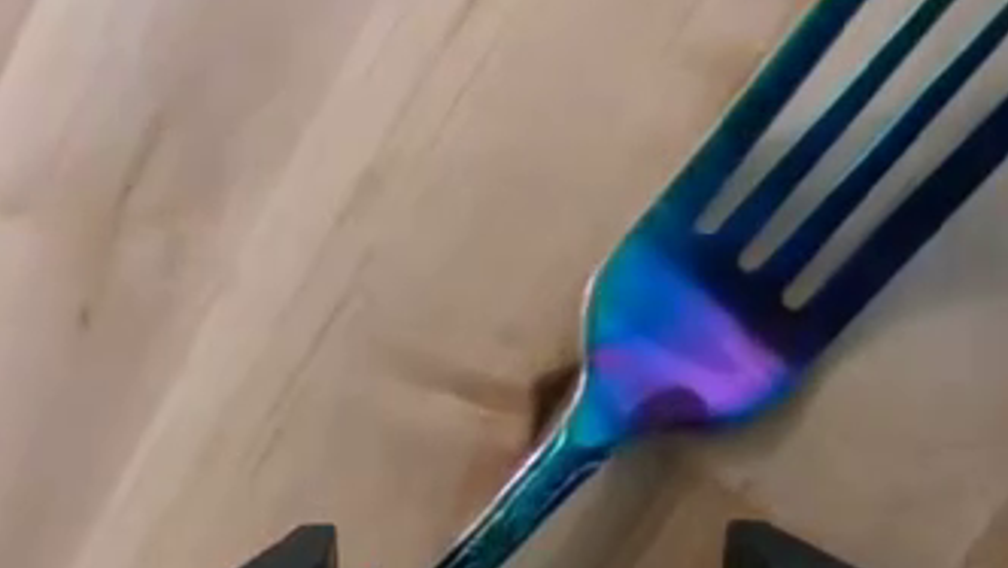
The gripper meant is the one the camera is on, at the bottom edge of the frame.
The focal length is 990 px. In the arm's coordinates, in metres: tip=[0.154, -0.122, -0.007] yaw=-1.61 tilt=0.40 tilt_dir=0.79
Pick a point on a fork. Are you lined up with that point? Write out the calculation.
Fork: at (687, 356)
Where the gripper would land: (559, 547)
Gap right in the image ≈ 0.014 m
Gap up in the image ≈ 0.023 m
Image right, in the arm's axes = (cos(yaw), sin(yaw)) = (cos(-1.61), sin(-1.61)) = (-0.039, -0.999)
Image up, in the arm's axes = (-sin(yaw), cos(yaw)) = (0.999, -0.039)
Move = gap right * image right + gap up * image up = 0.014 * (-0.039, -0.999) + 0.023 * (0.999, -0.039) = (0.022, -0.015) m
Goal = tip + move = (0.154, -0.122) + (0.022, -0.015) = (0.176, -0.137) m
Length of the move = sqrt(0.022^2 + (-0.015)^2) = 0.027 m
Lined up (within 0.02 m)? 0.027 >= 0.02, so no
